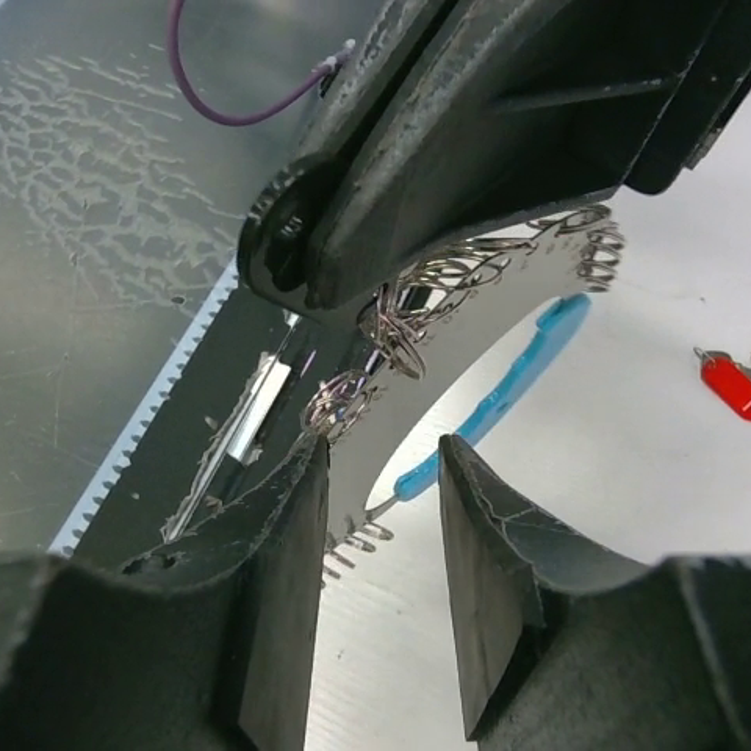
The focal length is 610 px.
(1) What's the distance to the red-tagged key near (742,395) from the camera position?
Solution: 38.7 centimeters
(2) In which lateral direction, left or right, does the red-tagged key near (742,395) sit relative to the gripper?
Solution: right
